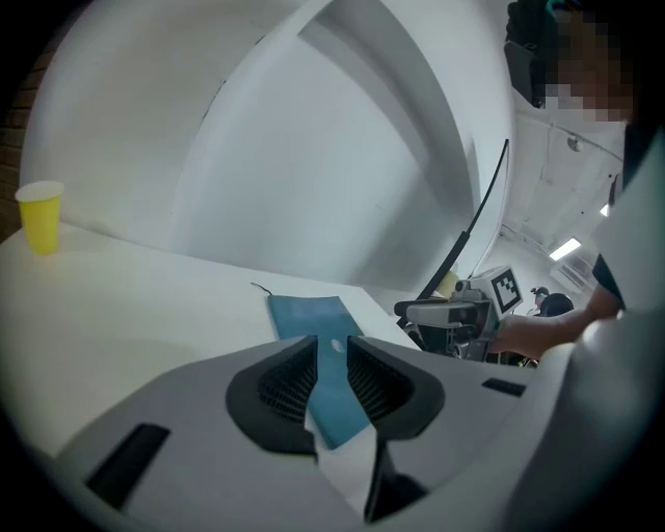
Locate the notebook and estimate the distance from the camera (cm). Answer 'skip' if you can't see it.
311,318, 25 centimetres

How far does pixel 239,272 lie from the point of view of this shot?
About 26 centimetres.

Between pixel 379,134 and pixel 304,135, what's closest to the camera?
Pixel 304,135.

